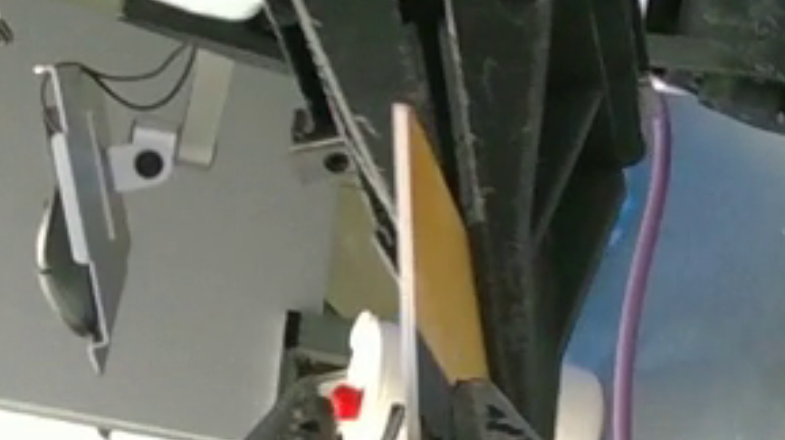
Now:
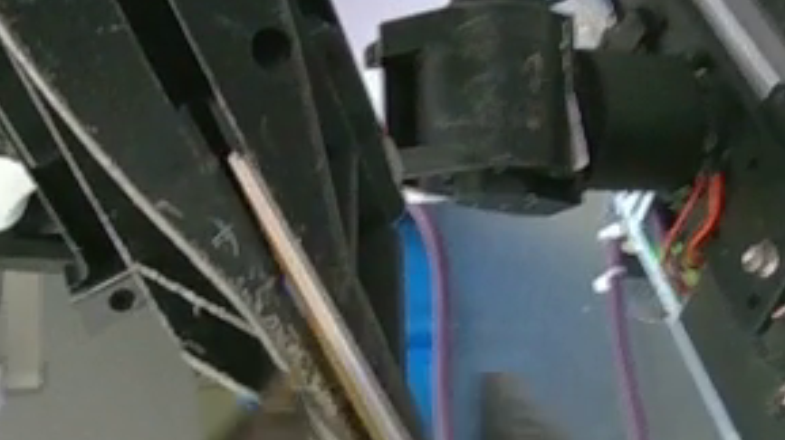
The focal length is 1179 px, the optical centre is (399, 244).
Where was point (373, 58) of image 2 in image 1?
out of view
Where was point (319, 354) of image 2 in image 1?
moved
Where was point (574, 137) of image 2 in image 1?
out of view
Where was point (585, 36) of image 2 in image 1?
out of view
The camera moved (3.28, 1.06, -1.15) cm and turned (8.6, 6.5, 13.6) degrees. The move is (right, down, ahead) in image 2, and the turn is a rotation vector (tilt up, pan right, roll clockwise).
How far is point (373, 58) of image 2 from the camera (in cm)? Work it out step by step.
Same point in image 1: out of view, so can't triangulate
Estimated depth ≈ 49.0 cm
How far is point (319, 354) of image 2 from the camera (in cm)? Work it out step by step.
Same point in image 1: it moved, so can't triangulate
Estimated depth ≈ 20.2 cm
